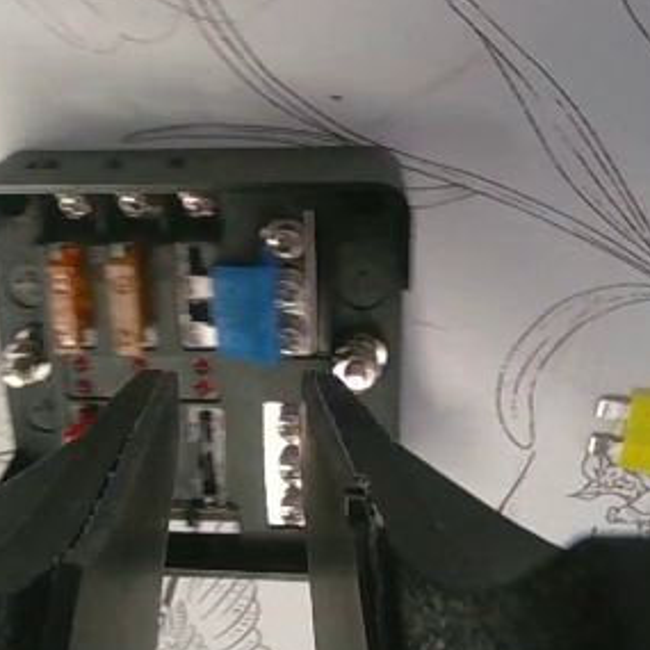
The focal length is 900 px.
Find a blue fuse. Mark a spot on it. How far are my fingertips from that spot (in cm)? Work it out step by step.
Where the fingertips would meet: at (216, 392), depth ~ 14.9 cm
Blue fuse: at (247, 318), depth ~ 17.0 cm
Forward = object depth - fingertip depth = 17.0 - 14.9 = 2.1 cm
Right of the fingertips ~ 0.5 cm
Down from the fingertips ~ -1.1 cm
Distance = sqrt(forward**2 + right**2 + down**2) = sqrt(2.1**2 + 0.5**2 + (-1.1)**2) = 2.4 cm
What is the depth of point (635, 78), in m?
0.18
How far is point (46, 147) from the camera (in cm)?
19.4
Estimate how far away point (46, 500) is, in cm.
8.9
